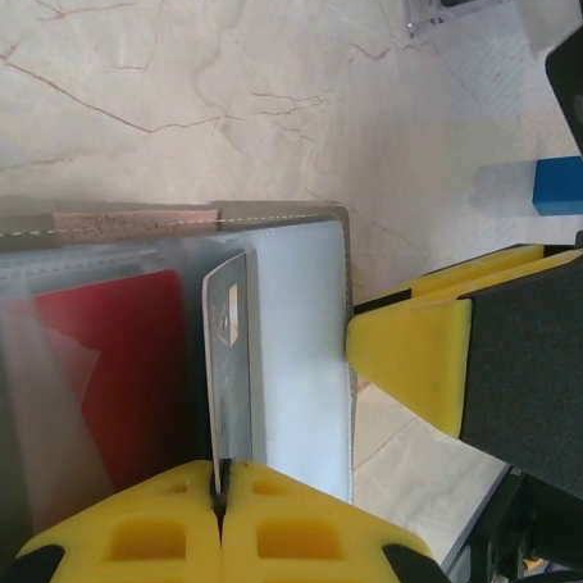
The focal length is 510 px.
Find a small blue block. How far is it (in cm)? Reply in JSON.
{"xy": [565, 187], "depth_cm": 33.6}
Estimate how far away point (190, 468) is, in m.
0.085
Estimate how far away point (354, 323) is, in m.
0.147
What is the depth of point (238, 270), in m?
0.113
